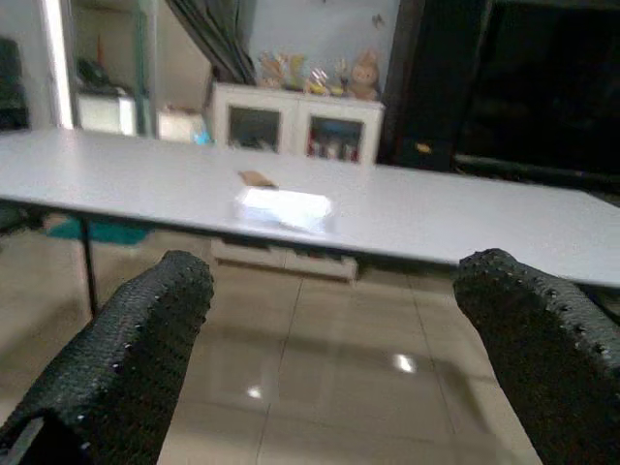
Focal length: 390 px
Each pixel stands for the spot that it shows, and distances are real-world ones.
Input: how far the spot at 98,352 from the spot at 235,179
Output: About 838mm
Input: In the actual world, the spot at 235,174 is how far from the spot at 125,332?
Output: About 870mm
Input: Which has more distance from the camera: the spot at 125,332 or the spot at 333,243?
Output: The spot at 333,243
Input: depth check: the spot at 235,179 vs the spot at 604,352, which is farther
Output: The spot at 235,179
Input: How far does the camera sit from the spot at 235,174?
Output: About 913mm
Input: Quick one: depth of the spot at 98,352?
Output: About 61mm
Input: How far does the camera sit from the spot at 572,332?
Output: About 67mm
